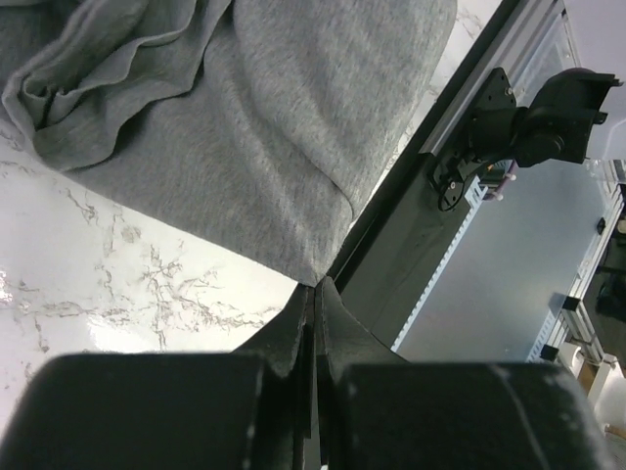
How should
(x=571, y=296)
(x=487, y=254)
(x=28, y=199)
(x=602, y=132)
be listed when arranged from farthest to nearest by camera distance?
1. (x=571, y=296)
2. (x=487, y=254)
3. (x=602, y=132)
4. (x=28, y=199)

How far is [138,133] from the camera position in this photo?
0.226m

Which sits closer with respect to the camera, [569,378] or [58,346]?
[569,378]

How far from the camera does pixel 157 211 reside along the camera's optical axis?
22.6 centimetres

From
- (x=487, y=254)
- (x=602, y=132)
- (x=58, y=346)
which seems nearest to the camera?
(x=58, y=346)

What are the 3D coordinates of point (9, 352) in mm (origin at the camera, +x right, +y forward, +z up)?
(-202, 248, -76)

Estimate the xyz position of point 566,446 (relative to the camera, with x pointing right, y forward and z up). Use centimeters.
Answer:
(1.9, 2.9, -1.6)

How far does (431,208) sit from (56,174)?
38.7cm

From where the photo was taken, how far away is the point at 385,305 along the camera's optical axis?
0.450 metres

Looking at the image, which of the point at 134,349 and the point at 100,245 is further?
the point at 134,349

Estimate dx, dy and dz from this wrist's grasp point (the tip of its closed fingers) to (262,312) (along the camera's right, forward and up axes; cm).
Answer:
(-5.0, 20.9, -5.2)

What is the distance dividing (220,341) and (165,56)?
0.749ft

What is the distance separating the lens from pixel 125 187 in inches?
9.00

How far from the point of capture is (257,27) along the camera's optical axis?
215mm

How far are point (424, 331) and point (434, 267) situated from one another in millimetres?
85

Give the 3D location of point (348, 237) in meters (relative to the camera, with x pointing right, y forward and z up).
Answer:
(0.033, 0.413, -0.001)

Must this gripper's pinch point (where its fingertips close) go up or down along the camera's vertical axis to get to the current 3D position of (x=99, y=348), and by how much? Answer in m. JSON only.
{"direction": "down", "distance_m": 0.063}

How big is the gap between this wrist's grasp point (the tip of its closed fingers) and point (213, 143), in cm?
11.3

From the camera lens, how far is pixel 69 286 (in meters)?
0.263

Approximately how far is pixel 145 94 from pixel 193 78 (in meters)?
0.028

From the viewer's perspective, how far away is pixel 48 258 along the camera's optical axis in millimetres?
253

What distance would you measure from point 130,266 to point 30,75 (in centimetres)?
13.5

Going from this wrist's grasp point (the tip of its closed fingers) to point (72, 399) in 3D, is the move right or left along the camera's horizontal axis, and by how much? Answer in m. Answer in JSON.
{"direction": "left", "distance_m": 0.019}

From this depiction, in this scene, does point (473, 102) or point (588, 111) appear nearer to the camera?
point (588, 111)

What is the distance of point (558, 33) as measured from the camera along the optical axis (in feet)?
1.973

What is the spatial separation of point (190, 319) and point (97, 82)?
0.617ft

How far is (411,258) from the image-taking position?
1.527 feet
